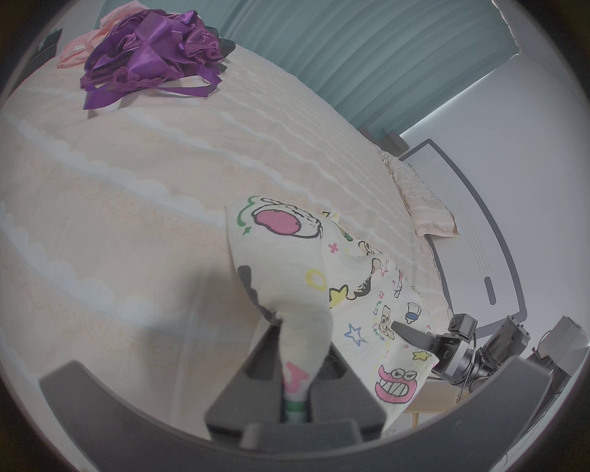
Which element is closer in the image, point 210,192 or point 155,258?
point 155,258

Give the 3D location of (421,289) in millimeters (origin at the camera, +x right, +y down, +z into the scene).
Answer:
(355, 151, 360)

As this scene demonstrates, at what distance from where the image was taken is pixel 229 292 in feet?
0.31

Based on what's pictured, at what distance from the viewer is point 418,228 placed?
642mm

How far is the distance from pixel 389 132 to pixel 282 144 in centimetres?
170.8

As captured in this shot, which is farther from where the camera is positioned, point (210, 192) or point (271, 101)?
point (271, 101)

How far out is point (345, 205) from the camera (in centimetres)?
24.9

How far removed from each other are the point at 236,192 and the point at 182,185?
1.76 inches

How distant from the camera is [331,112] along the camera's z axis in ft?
2.33

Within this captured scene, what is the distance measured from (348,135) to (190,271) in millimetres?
757

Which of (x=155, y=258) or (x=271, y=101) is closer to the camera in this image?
(x=155, y=258)

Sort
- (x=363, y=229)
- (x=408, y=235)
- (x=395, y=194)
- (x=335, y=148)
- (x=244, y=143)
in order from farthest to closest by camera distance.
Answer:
(x=395, y=194) > (x=408, y=235) > (x=335, y=148) > (x=363, y=229) > (x=244, y=143)

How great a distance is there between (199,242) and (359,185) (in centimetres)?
35.5

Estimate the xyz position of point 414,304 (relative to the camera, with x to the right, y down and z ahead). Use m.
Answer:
(0.161, 0.092, 0.173)

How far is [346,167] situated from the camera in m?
0.35

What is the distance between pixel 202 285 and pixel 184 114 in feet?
0.61

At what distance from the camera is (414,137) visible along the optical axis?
3.708ft

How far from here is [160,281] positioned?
7.2 cm

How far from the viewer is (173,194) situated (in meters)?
0.10

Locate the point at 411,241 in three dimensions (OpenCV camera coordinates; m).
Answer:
(0.398, 0.017, 0.471)

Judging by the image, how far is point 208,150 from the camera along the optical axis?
0.13 meters

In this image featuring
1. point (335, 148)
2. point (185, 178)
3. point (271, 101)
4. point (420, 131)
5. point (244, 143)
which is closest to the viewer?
point (185, 178)

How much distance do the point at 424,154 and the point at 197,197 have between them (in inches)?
63.41
